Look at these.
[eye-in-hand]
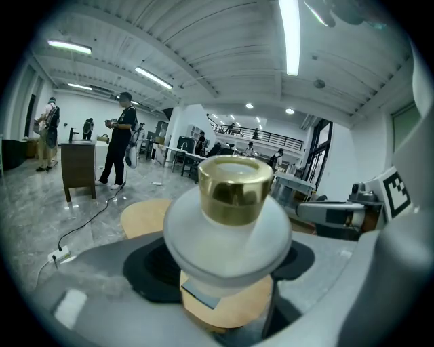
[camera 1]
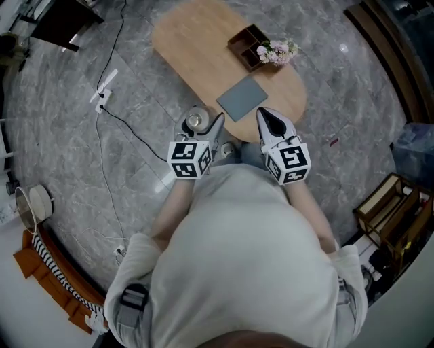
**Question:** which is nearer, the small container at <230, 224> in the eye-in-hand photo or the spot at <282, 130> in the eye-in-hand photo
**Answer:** the small container at <230, 224> in the eye-in-hand photo

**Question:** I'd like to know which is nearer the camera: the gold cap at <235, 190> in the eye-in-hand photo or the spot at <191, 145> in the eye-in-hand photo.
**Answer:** the gold cap at <235, 190> in the eye-in-hand photo

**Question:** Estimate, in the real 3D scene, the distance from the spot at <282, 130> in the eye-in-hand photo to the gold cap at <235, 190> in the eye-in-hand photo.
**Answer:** approximately 763 centimetres

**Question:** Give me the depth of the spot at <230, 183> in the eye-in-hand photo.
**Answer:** approximately 6 centimetres

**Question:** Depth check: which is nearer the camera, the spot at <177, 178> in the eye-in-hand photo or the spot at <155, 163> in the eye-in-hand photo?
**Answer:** the spot at <177, 178> in the eye-in-hand photo

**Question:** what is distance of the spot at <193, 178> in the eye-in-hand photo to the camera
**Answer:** approximately 314 centimetres

